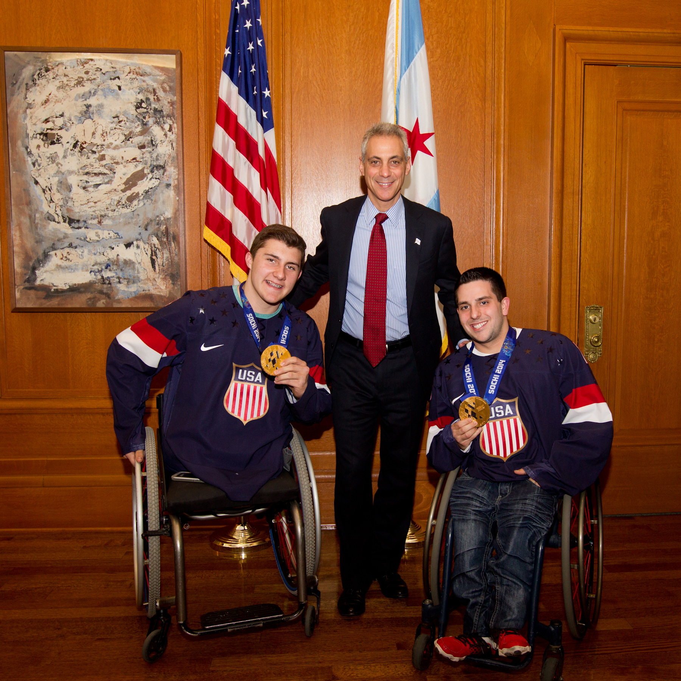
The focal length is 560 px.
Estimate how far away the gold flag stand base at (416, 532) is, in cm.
314.3
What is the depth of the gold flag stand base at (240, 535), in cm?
307.8
